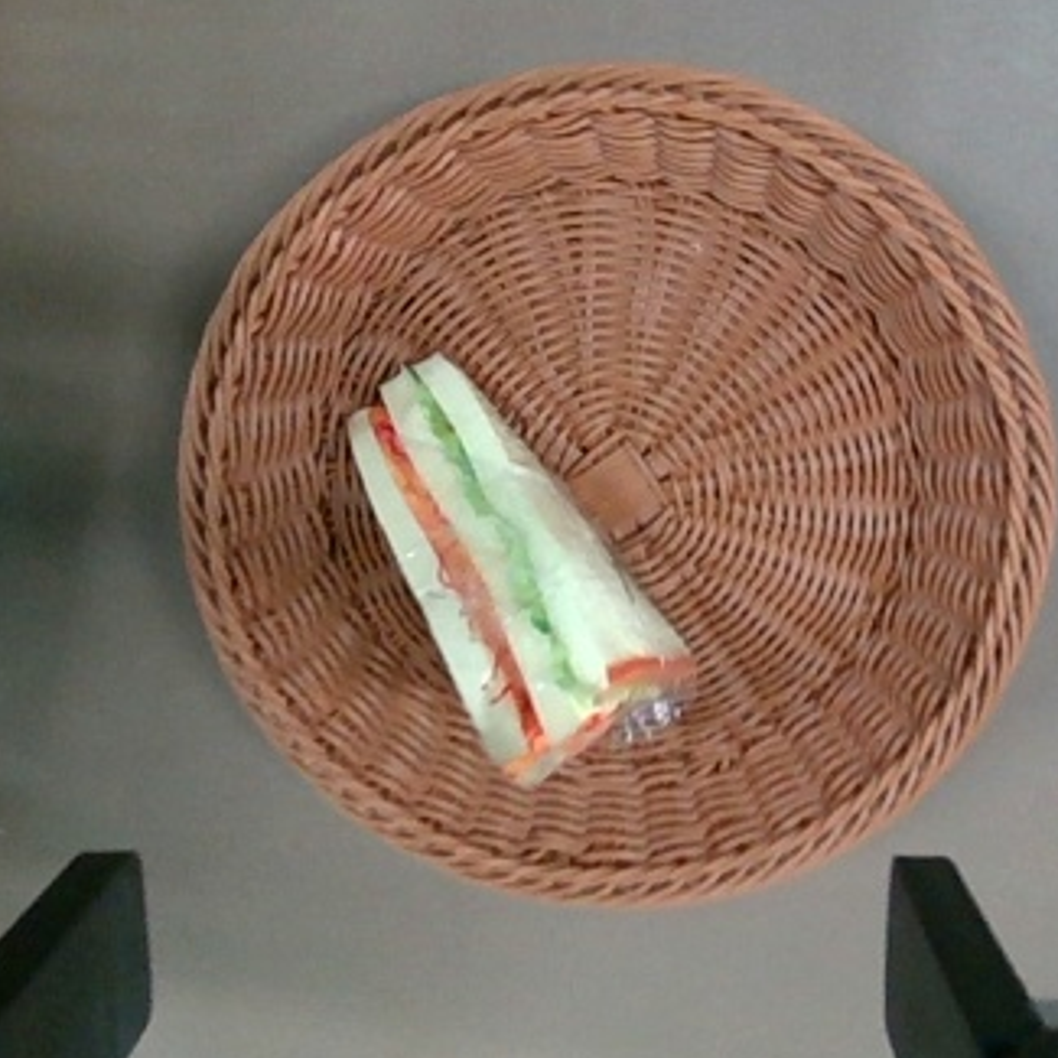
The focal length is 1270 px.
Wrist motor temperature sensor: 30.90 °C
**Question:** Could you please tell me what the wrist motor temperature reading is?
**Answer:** 30.90 °C

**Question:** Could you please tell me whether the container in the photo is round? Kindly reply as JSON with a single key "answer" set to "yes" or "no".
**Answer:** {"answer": "yes"}

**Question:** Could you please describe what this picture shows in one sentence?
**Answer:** A wrapped sandwich with green and orange-red fillings lies in a round brown wicker basket on a plain greyish surface, with two dark gripper fingers visible at the lower corners.

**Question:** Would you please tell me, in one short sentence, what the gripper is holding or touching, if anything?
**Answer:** The gripper is not holding or touching anything.

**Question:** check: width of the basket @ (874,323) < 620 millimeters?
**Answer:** yes

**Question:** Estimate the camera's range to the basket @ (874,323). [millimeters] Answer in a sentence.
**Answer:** It's roughly 448 millimeters from the lens.

